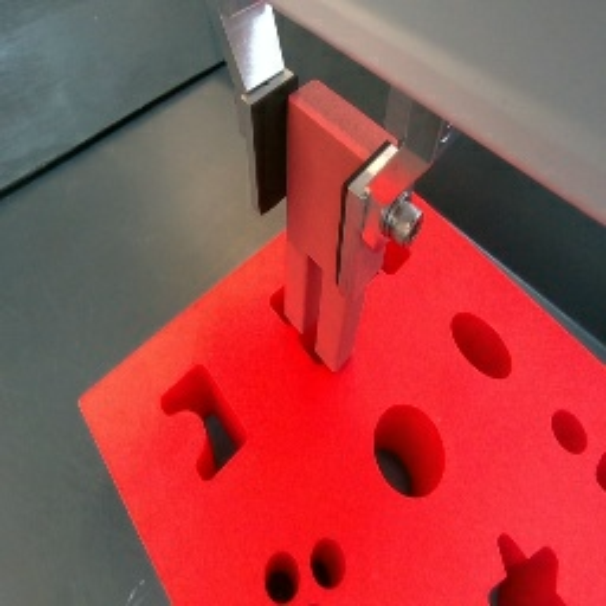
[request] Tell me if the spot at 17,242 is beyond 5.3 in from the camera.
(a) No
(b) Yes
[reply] b
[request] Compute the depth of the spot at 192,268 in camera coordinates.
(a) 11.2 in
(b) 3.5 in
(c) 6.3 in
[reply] a
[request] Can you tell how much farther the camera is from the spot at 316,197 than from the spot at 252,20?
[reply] 0.8 in
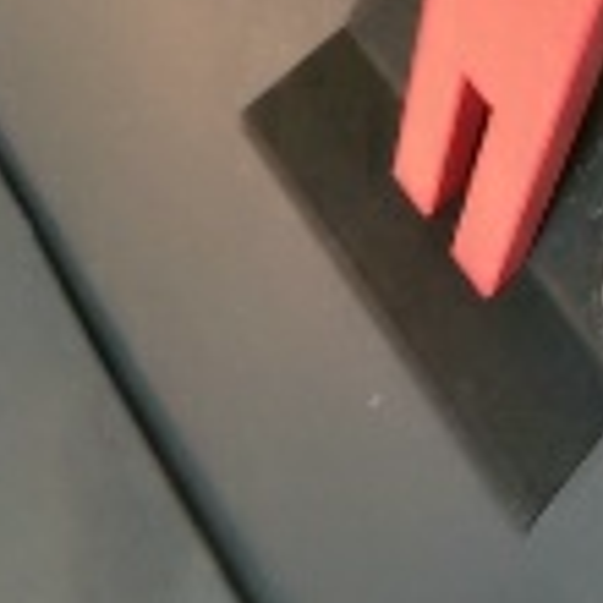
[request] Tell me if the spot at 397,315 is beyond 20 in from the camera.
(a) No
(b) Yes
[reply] a
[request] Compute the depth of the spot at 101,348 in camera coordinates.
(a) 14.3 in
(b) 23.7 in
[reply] a
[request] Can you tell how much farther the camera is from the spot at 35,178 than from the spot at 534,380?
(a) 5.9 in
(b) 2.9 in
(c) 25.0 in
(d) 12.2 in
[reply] a
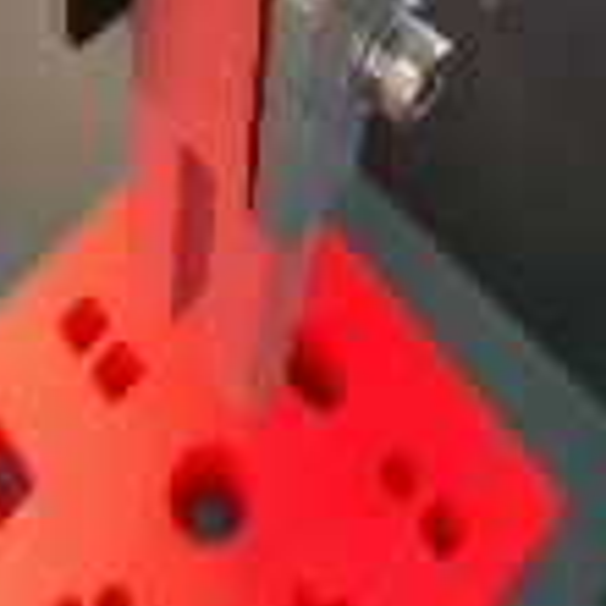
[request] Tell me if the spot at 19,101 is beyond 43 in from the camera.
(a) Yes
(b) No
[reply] b
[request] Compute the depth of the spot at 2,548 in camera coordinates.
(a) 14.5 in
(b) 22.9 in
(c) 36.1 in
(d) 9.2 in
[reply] a
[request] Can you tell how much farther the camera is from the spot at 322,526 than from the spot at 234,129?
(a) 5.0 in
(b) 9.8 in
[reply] b
